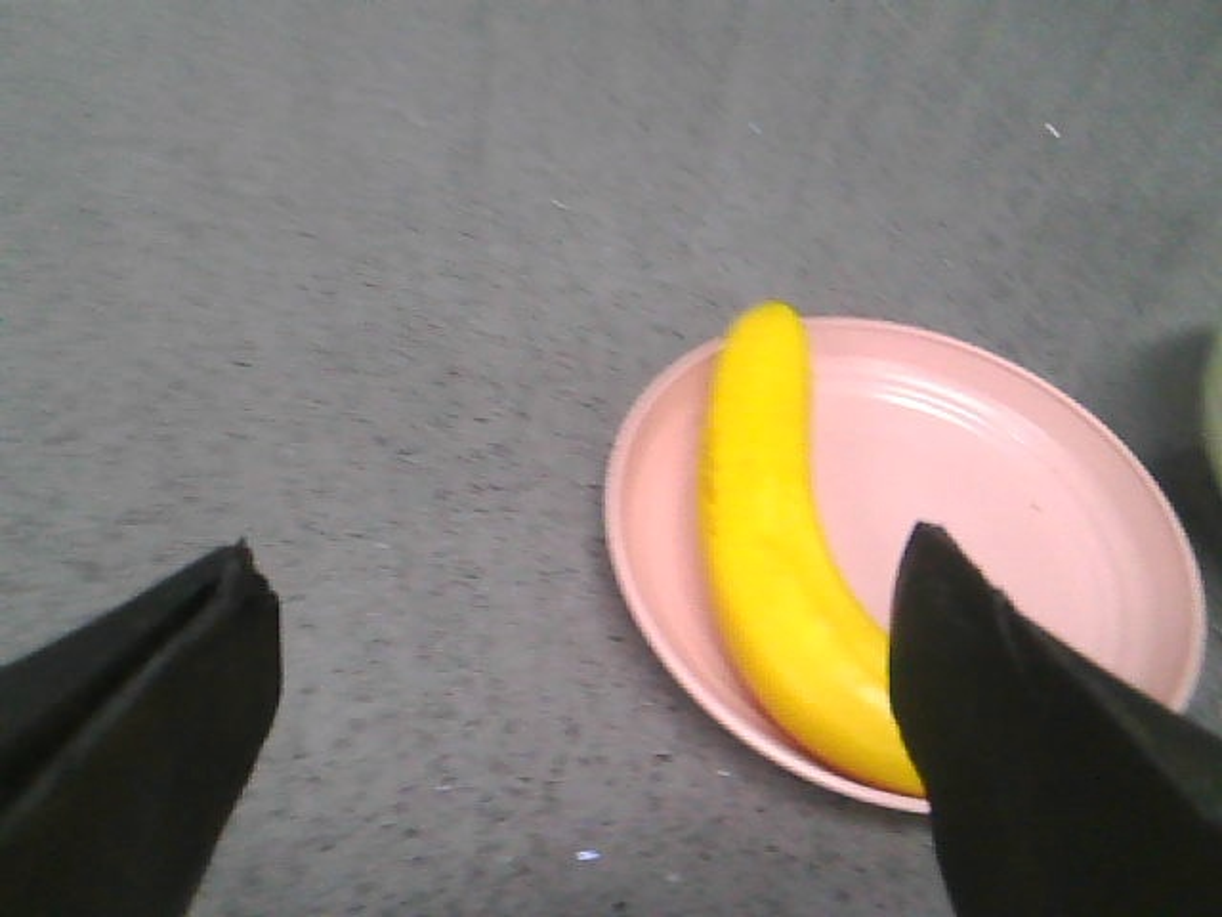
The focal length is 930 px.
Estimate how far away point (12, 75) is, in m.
0.49
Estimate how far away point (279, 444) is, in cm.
34.3
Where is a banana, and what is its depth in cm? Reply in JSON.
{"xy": [808, 650], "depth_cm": 26.3}
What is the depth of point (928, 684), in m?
0.10
